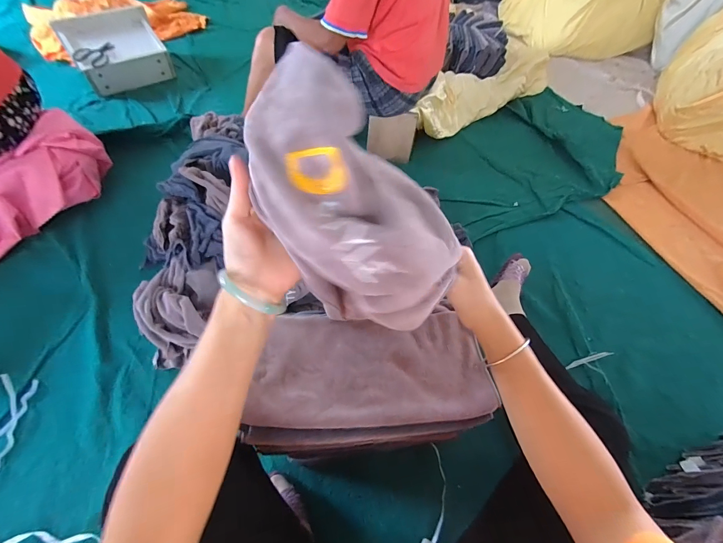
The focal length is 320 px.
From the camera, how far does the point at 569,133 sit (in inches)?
54.15

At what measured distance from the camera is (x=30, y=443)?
0.669 metres

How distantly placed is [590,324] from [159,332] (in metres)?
1.102

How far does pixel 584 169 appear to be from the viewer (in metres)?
1.247

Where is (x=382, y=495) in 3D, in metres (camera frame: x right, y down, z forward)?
(0.043, 0.453, 0.650)

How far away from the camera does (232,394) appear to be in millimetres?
274

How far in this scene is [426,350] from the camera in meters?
0.481

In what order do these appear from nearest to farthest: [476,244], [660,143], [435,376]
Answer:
[435,376] < [476,244] < [660,143]

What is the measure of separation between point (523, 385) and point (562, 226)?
94.8 cm

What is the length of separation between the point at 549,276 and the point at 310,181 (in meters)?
0.963

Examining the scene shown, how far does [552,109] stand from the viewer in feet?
4.886

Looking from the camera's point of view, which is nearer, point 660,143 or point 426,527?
point 426,527

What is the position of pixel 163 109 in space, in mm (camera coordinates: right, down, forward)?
(-836, -685, 1359)

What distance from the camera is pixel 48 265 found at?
2.947 feet

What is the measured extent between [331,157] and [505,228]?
100.4 cm

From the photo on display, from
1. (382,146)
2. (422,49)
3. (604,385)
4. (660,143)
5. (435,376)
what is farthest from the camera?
(660,143)

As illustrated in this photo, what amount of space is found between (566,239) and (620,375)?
17.42 inches

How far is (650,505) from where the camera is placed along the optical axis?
0.529 m

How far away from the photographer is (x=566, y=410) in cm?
33.3

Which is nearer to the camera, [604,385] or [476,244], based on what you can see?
[604,385]

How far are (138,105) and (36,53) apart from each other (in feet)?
2.208

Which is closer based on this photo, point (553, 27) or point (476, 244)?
point (476, 244)

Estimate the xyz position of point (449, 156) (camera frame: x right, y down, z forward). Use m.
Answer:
(0.360, -0.472, 1.320)
